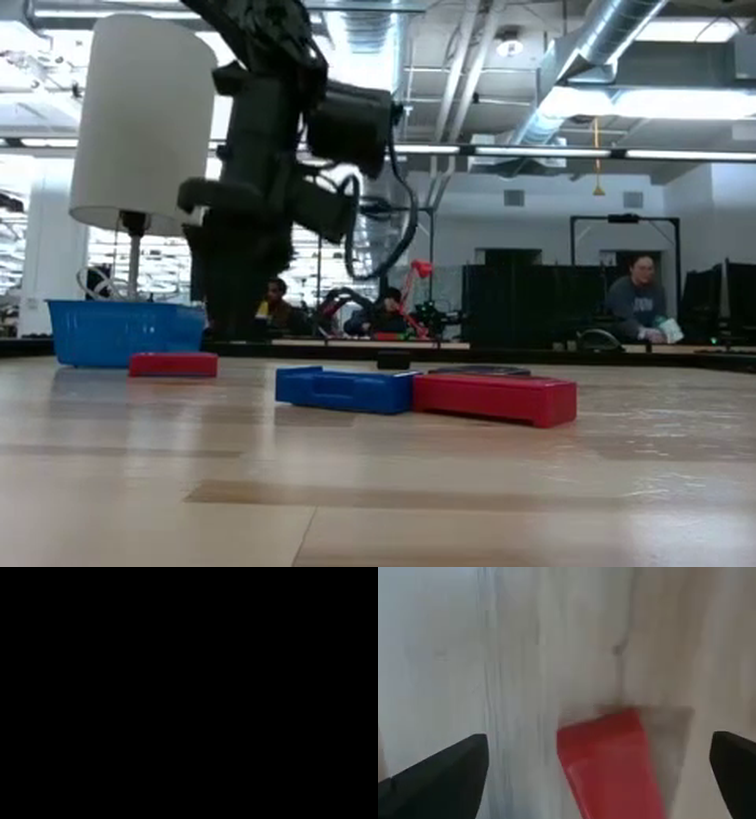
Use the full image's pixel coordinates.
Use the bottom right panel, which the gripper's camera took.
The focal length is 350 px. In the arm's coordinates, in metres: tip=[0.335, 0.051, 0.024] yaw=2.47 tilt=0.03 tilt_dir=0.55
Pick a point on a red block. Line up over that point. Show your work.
Red block: at (612, 780)
Where the gripper would land: (598, 702)
Offset right in the image ≈ 0.005 m
Offset up in the image ≈ -0.025 m
Image right, in the arm's axes = (cos(yaw), sin(yaw)) = (cos(2.47), sin(2.47)) = (-0.783, 0.622)
Image up, in the arm's axes = (-sin(yaw), cos(yaw)) = (-0.622, -0.783)
Move = offset right × image right + offset up × image up = 0.005 × (-0.783, 0.622) + (-0.025) × (-0.622, -0.783) = (0.012, 0.023) m
Goal = tip + move = (0.335, 0.051) + (0.012, 0.023) = (0.347, 0.074) m
Length of the move = √(0.012² + 0.023²) = 0.026 m
Lined up already (within 0.02 m)? 0.026 ≥ 0.02, so no
